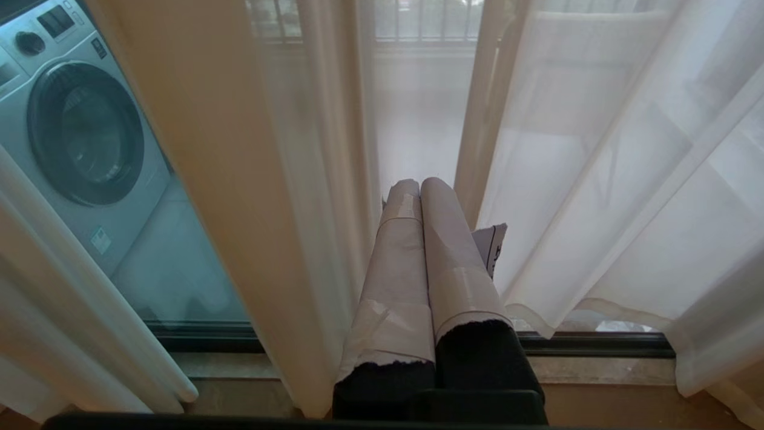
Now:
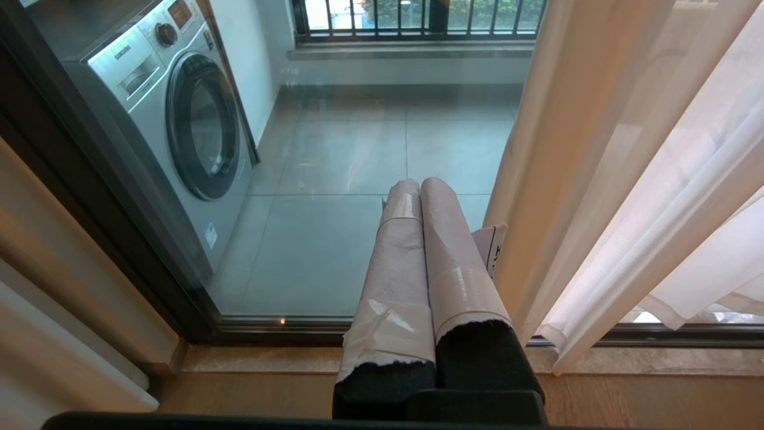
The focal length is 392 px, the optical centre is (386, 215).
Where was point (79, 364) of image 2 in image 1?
out of view
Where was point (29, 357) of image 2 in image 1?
out of view
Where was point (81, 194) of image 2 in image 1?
out of view
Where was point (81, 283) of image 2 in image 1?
out of view
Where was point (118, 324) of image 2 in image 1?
out of view
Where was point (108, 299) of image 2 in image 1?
out of view
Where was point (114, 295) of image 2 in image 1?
out of view
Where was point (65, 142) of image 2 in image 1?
out of view
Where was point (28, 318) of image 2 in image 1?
out of view
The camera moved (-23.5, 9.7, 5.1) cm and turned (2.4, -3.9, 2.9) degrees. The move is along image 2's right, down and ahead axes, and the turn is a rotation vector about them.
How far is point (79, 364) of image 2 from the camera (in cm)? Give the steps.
In image 1: out of view, so can't triangulate
Estimated depth ≈ 92.1 cm
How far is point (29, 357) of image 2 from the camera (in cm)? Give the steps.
In image 1: out of view, so can't triangulate
Estimated depth ≈ 85.8 cm
